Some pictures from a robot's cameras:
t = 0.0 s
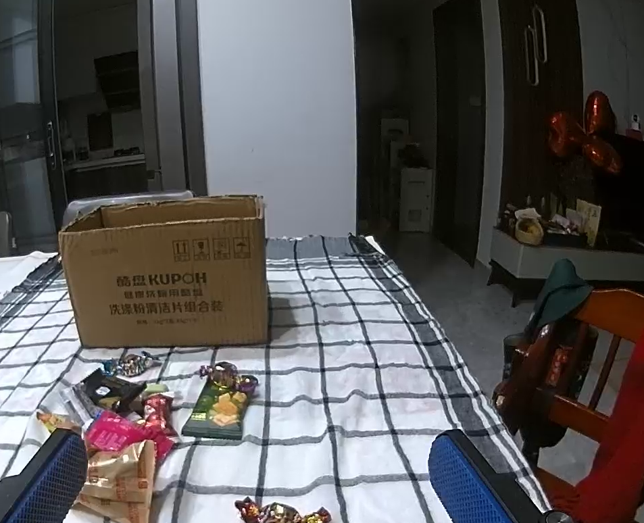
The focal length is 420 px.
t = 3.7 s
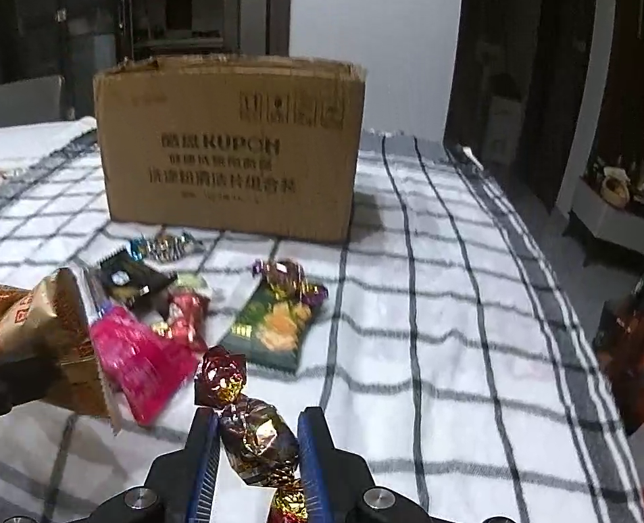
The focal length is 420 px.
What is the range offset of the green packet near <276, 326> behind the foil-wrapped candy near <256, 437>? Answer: 0.5 ft
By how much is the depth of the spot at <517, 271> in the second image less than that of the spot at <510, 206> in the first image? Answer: 6.8 ft
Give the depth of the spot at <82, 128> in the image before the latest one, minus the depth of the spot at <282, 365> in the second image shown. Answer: 10.5 ft
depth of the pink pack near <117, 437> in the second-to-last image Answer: 0.9 ft
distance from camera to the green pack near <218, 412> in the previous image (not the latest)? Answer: 1.1 ft
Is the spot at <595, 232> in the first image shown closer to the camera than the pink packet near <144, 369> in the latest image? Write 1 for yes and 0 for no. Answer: 0
